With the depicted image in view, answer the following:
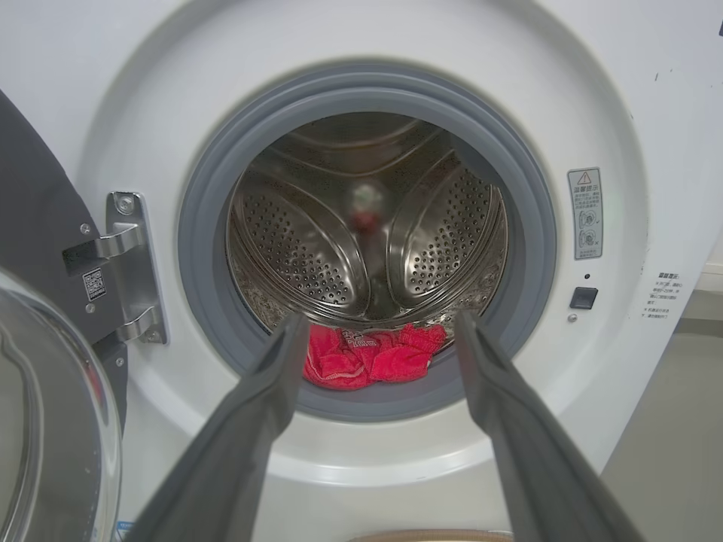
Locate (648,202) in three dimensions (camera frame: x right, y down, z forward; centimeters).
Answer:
(23.1, -5.5, 28.0)

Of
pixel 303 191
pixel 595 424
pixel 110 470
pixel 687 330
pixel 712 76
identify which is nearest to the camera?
pixel 110 470

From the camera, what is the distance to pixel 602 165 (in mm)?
285

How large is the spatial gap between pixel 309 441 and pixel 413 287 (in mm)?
370

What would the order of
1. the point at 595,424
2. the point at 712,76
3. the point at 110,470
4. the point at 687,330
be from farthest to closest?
the point at 687,330 > the point at 595,424 > the point at 712,76 > the point at 110,470

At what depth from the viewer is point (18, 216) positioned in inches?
8.13

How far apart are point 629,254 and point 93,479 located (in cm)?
42.0

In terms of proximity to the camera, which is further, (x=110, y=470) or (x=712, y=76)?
(x=712, y=76)

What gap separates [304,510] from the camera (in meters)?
0.419

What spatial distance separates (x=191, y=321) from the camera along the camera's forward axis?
34.2cm

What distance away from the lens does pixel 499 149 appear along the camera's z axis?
281 mm

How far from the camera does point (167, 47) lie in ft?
0.830

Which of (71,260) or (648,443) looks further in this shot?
(648,443)

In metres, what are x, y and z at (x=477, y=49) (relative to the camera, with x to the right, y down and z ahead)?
(0.081, -0.155, 0.257)

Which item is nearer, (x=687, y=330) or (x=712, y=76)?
(x=712, y=76)

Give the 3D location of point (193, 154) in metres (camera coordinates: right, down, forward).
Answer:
(-0.126, -0.088, 0.288)

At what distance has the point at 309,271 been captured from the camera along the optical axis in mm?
715

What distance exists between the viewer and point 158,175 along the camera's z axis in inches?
11.56

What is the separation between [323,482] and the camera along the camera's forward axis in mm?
400

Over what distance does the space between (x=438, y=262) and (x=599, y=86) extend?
430 millimetres

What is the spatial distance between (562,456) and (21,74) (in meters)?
0.361

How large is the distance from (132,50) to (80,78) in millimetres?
42

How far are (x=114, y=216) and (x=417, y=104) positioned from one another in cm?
25.1
